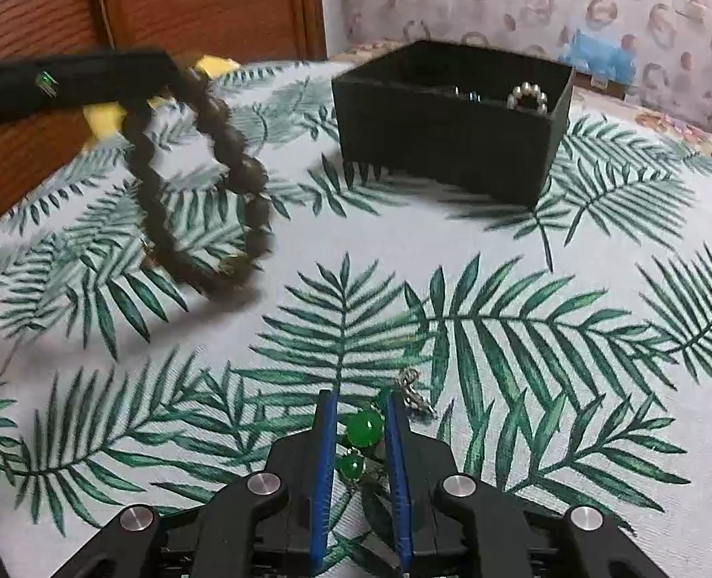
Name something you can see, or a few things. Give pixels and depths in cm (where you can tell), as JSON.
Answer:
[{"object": "tabletop", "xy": [598, 280], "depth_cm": 17.1}, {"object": "brown bead strand", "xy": [202, 180]}, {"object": "box", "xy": [451, 133], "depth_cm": 20.5}]

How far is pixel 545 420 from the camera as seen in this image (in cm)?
12.9

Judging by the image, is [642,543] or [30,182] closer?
[642,543]

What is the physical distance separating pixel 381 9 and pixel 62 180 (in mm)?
2165

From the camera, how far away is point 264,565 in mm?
61

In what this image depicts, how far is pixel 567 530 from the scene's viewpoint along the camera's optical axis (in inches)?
2.36

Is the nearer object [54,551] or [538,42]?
[54,551]

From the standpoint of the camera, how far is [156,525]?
6.1 centimetres

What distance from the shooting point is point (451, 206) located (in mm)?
217

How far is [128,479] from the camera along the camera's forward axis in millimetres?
124

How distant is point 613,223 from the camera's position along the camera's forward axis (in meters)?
0.199

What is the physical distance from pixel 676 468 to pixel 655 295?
0.290 feet

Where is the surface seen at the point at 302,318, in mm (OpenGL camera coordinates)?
(-22, -12, -171)

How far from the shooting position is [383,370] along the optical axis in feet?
0.495

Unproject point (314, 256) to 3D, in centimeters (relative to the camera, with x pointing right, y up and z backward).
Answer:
(-2.0, 1.6, -19.8)

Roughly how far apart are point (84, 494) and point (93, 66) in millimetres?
147

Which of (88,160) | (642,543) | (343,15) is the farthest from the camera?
(343,15)

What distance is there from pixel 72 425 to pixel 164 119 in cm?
33.9
